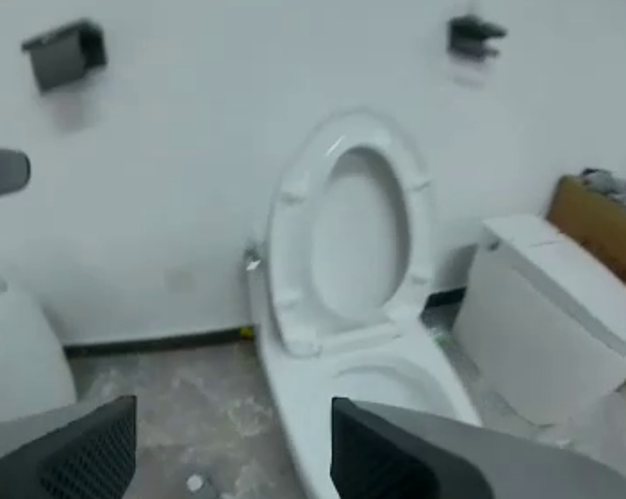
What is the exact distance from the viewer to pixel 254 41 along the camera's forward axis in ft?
1.885

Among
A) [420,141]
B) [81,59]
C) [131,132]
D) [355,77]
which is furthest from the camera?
[420,141]

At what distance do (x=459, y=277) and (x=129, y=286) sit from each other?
4.627 feet

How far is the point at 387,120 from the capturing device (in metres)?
0.487

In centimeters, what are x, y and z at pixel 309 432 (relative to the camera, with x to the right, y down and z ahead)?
(0.9, 31.1, 41.4)

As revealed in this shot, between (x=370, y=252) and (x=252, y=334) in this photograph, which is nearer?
(x=370, y=252)

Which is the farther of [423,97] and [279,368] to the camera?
[423,97]

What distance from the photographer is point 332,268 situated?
57.7 centimetres

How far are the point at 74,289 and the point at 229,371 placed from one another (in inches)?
25.24

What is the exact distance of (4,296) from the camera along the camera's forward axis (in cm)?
37.1

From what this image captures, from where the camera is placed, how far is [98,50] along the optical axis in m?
0.404

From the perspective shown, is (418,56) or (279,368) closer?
(279,368)

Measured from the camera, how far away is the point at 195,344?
0.957m

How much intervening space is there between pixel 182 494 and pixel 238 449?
211 millimetres

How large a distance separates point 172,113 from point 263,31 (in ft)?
1.017

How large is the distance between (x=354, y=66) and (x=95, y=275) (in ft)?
3.316

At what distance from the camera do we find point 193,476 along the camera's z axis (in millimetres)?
565

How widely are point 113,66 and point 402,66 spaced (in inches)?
30.96

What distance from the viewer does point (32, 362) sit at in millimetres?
401

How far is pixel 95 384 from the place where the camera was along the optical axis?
71.2 cm

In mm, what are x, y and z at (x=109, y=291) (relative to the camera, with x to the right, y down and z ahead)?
(-669, 139, 719)

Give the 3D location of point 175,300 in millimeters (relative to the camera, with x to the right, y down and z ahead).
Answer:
(-464, 176, 827)

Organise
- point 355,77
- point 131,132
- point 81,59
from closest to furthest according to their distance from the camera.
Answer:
point 81,59, point 131,132, point 355,77
